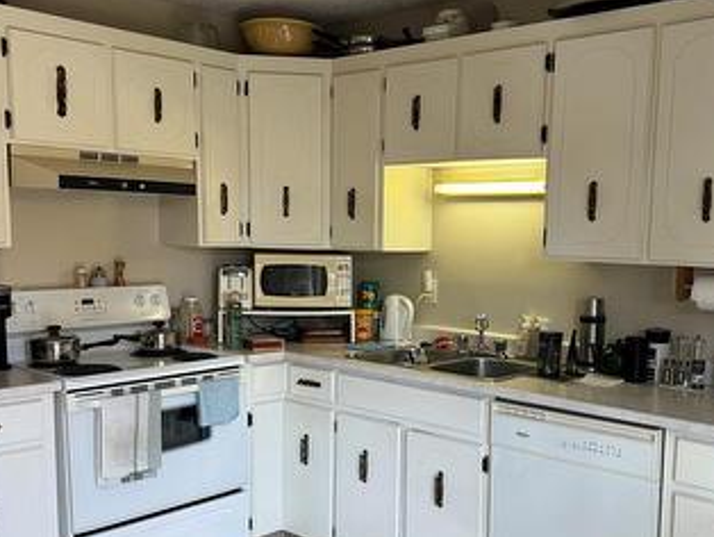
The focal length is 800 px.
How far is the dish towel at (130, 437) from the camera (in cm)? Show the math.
Endpoints: (130, 392), (130, 481)
Physical size ≈ 34.5 cm
Size in pixels = 481 − 392 = 89 px
Depth = focal length × physical size / size in pixels = 800 × 34.5 / 89 = 310.1 cm
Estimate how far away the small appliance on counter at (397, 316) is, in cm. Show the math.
Endpoints: (398, 293), (395, 346)
Physical size ≈ 26.3 cm
Size in pixels = √((398 − 395)² + (346 − 293)²) = 53 px
Depth = focal length × physical size / size in pixels = 800 × 26.3 / 53 = 397.0 cm
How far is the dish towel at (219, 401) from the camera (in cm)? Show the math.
Endpoints: (216, 375), (216, 428)
Physical size ≈ 22.1 cm
Size in pixels = 428 − 375 = 53 px
Depth = focal length × physical size / size in pixels = 800 × 22.1 / 53 = 333.6 cm
